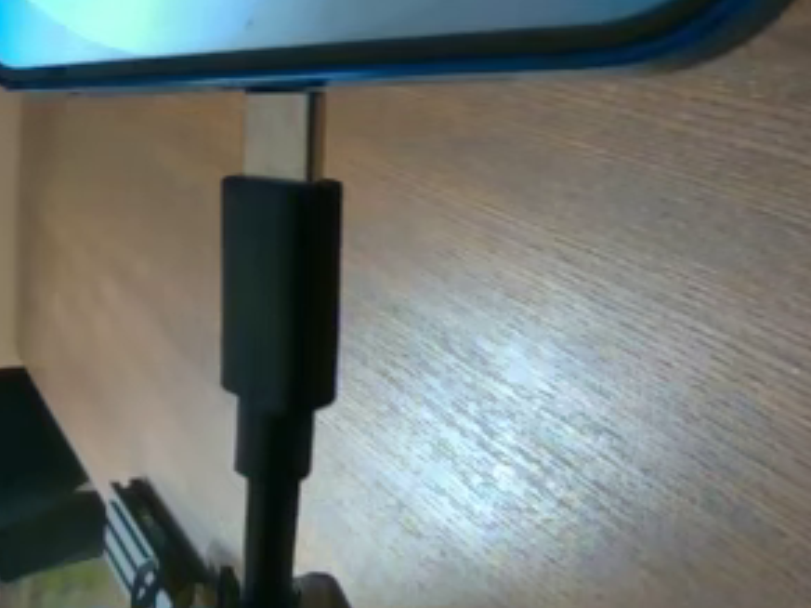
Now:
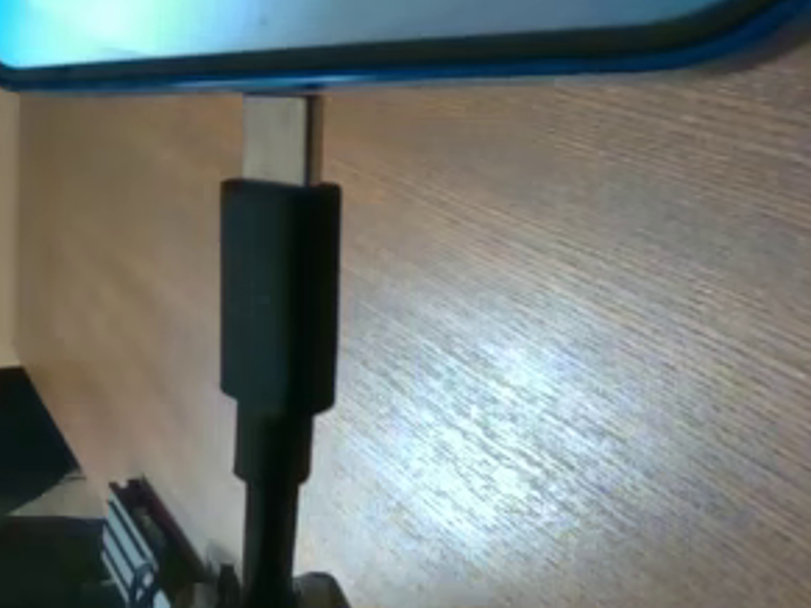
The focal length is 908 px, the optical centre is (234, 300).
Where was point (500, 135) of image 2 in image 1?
[497, 133]
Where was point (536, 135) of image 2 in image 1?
[533, 133]
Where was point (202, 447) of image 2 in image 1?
[203, 446]
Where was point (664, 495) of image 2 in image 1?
[660, 490]
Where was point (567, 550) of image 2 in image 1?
[565, 547]
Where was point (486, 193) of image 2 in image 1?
[484, 192]
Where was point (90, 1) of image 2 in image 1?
[86, 4]
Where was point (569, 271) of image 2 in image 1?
[567, 269]
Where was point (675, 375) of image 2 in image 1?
[671, 371]
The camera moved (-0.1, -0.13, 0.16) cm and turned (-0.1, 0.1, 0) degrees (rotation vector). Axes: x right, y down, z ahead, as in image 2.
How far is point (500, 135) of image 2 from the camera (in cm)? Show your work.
Match in image 1: (497, 133)
Lens distortion: small
Corrected for the turn = (497, 133) rotated by (0.1, -0.1, 0) degrees = (495, 131)
Shift in x = 495 - 500 = -5 px, too small to triangulate
Depth ~ 28.3 cm
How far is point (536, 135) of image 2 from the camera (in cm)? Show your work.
Match in image 1: (533, 133)
Lens distortion: small
Corrected for the turn = (533, 133) rotated by (0.1, -0.1, 0) degrees = (531, 131)
Shift in x = 531 - 536 = -5 px, too small to triangulate
Depth ~ 27.0 cm
